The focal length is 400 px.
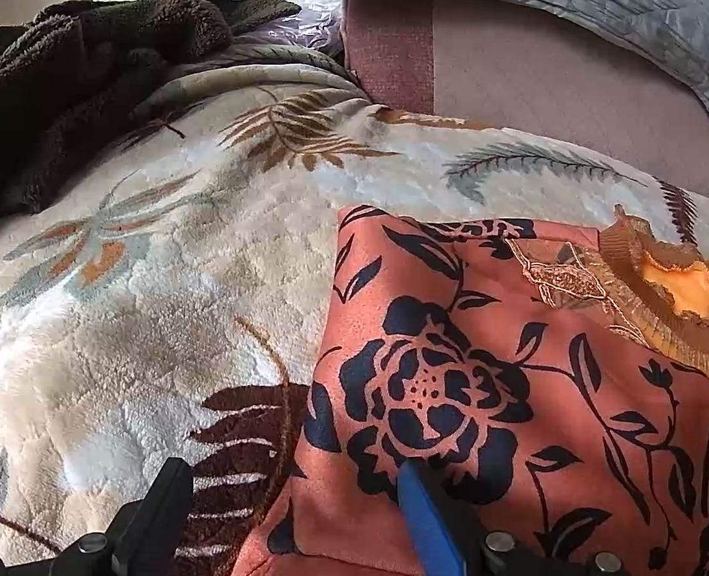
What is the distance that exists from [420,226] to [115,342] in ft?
0.493

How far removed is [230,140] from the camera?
0.941ft

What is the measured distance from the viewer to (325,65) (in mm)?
415

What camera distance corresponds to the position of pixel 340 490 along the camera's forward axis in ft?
0.340

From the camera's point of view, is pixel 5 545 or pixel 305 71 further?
pixel 305 71

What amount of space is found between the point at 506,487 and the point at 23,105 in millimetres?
429

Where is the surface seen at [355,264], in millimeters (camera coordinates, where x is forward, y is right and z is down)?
(162, 1, -10)

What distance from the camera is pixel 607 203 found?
0.281m

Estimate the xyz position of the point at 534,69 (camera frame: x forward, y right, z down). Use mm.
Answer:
(369, 209, -254)

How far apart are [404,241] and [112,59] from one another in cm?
40.0

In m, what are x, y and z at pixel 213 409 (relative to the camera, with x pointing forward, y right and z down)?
(0.139, -0.053, 0.046)

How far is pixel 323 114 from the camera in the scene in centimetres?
34.6

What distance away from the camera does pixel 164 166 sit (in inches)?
10.80

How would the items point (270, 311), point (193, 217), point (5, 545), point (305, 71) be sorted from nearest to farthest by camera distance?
1. point (5, 545)
2. point (270, 311)
3. point (193, 217)
4. point (305, 71)

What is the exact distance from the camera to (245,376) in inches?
6.02

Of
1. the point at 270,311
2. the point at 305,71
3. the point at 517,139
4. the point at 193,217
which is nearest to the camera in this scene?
the point at 270,311

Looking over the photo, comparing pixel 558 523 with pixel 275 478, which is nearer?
pixel 558 523

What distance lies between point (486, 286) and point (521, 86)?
342mm

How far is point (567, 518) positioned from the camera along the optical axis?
3.72 inches

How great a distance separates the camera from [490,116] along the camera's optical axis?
16.30 inches

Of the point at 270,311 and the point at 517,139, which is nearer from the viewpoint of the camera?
the point at 270,311

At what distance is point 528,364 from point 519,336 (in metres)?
0.014

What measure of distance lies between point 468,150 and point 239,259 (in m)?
0.226
